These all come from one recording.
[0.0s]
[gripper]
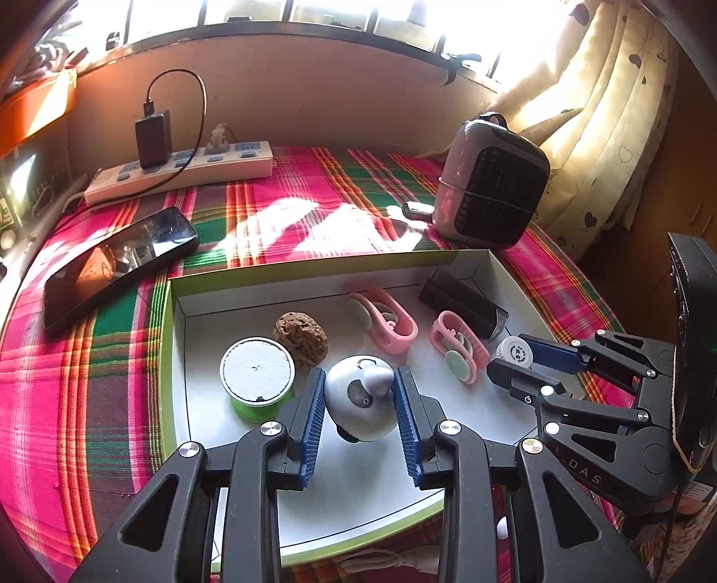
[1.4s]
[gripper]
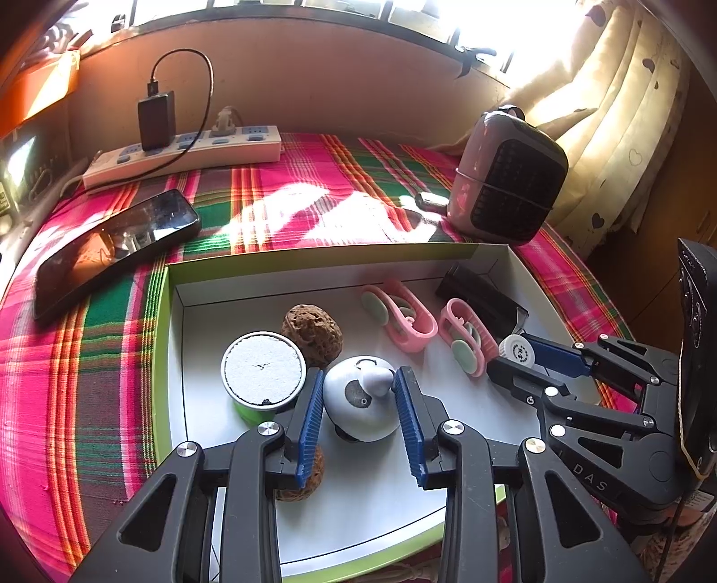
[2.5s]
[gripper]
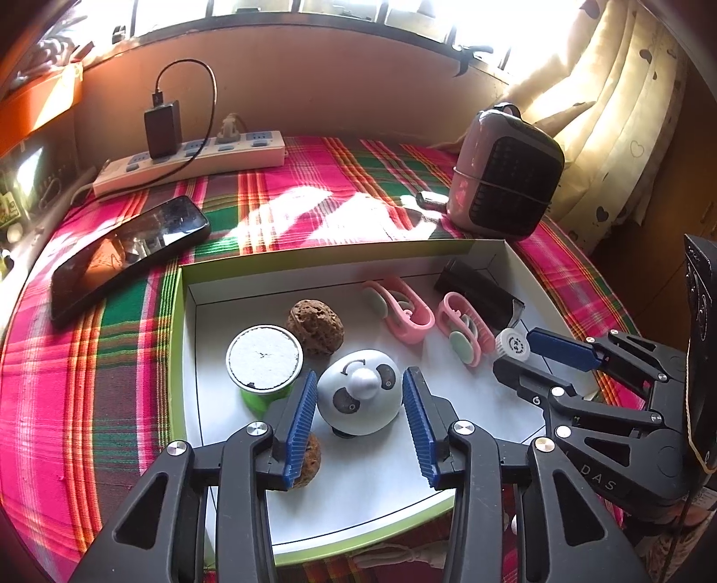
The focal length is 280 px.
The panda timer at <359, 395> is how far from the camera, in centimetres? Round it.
~12 centimetres
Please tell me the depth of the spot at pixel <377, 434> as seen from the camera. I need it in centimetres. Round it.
~13 centimetres
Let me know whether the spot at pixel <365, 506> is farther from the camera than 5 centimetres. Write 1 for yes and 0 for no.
1
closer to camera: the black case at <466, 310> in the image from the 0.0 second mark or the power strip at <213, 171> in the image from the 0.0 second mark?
the black case
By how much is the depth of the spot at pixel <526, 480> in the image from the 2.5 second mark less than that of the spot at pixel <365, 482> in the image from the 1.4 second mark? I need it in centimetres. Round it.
5 centimetres
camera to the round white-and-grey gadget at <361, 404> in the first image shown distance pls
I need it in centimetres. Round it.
~11 centimetres
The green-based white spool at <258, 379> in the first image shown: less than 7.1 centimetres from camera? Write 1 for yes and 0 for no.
0
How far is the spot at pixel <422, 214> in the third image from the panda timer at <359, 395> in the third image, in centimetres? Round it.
~21 centimetres
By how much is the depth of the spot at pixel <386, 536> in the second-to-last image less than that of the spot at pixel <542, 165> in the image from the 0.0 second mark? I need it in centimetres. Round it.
12 centimetres
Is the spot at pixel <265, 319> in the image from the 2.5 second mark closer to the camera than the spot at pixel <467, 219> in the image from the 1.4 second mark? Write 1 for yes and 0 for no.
1
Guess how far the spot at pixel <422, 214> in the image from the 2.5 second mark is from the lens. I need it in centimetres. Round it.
~27 centimetres
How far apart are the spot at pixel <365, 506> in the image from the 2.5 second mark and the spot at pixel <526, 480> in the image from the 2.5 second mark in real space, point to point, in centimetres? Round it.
~8 centimetres
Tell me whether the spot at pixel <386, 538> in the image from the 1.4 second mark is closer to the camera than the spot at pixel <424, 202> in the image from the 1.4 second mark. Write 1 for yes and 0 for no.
1
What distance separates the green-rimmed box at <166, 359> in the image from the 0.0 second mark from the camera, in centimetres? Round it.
~11 centimetres
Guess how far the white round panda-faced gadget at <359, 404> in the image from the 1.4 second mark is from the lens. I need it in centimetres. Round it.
~11 centimetres
